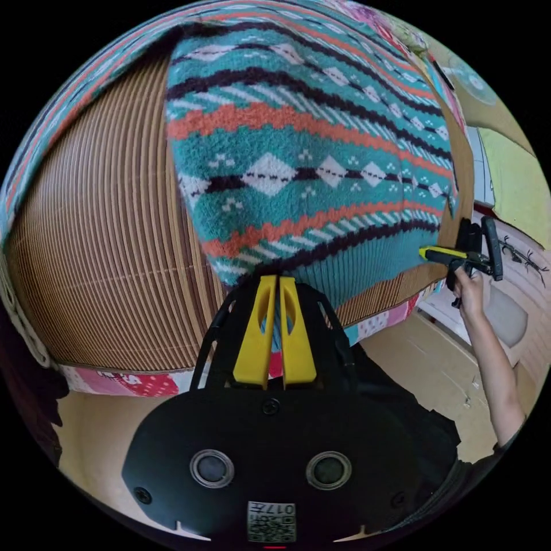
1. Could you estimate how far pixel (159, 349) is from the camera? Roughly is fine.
~14 centimetres
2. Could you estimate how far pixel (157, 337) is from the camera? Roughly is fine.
~13 centimetres
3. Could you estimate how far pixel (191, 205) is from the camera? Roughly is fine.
~9 centimetres
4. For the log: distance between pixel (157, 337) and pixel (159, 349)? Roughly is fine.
~2 centimetres
